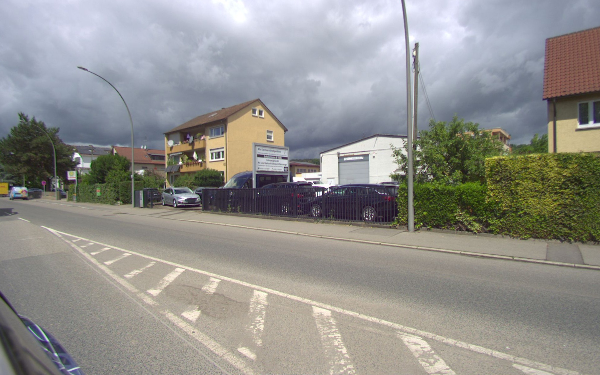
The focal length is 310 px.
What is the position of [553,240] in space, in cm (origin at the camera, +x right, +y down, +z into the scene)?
(659, 133, 796)

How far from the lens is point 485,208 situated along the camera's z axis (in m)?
8.86

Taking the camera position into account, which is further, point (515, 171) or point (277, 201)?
point (277, 201)

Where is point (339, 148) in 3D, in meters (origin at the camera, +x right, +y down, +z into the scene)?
(5.16, -4.32, 36.47)

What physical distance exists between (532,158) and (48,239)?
13801 millimetres

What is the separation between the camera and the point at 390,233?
32.3ft

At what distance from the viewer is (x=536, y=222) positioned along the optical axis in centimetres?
813

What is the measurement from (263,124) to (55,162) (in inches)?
1354

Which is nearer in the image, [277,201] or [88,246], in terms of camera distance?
[88,246]

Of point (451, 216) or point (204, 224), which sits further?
point (204, 224)

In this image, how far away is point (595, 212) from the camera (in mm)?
7369

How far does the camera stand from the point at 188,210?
21547 mm

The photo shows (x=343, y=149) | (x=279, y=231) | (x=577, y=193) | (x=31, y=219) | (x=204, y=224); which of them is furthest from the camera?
(x=343, y=149)

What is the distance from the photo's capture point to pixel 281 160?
1768 centimetres

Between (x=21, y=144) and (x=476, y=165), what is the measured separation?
199ft

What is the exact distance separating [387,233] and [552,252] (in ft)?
13.2

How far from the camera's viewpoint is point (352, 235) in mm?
9792

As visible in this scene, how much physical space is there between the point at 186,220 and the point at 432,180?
36.8 ft

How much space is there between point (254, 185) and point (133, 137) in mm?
14090

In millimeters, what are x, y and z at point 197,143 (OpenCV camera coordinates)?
(-12478, -5271, 39750)

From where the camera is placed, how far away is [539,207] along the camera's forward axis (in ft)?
26.4

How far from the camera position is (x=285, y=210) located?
1548 cm

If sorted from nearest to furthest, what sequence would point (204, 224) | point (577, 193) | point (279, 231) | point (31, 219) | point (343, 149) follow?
1. point (577, 193)
2. point (279, 231)
3. point (204, 224)
4. point (31, 219)
5. point (343, 149)
